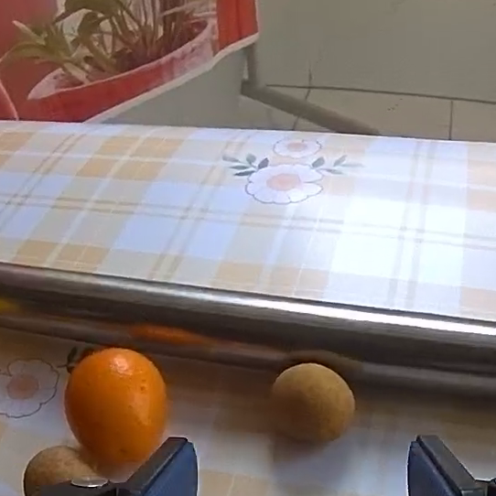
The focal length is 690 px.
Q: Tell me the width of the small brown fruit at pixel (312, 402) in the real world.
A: 2.9 centimetres
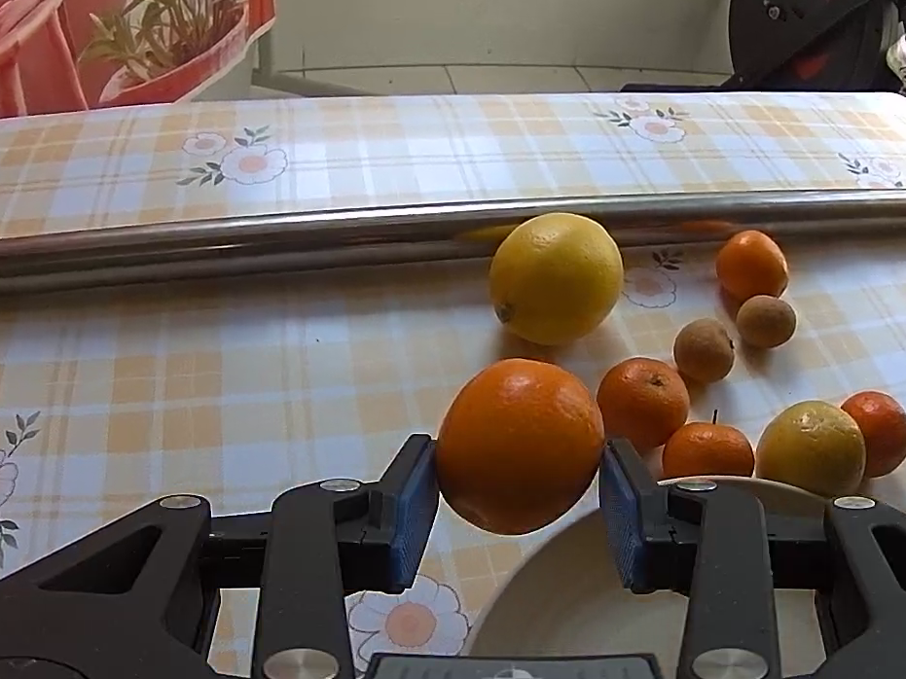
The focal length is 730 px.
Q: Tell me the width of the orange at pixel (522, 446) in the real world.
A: 3.2 centimetres
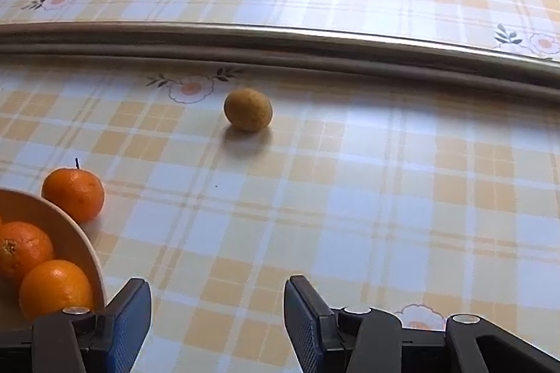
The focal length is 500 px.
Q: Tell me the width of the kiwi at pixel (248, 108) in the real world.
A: 3.0 centimetres
